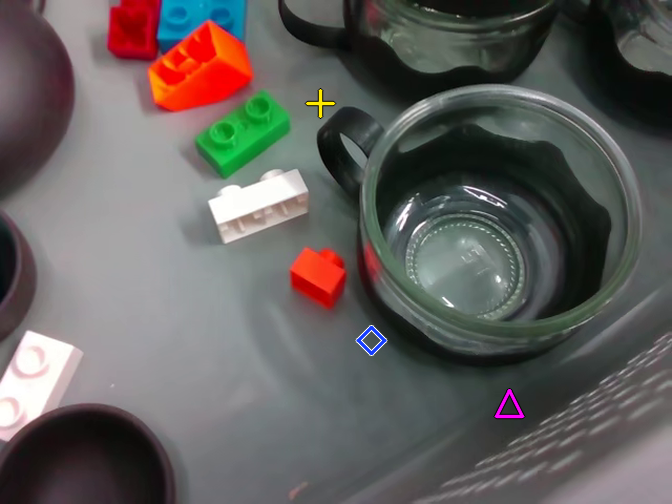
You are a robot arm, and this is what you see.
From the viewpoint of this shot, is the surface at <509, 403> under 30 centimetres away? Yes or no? Yes
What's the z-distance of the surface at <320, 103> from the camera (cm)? 24.1 centimetres
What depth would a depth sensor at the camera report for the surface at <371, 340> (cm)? 20.7 centimetres
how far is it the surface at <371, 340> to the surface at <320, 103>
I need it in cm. 9.3 centimetres
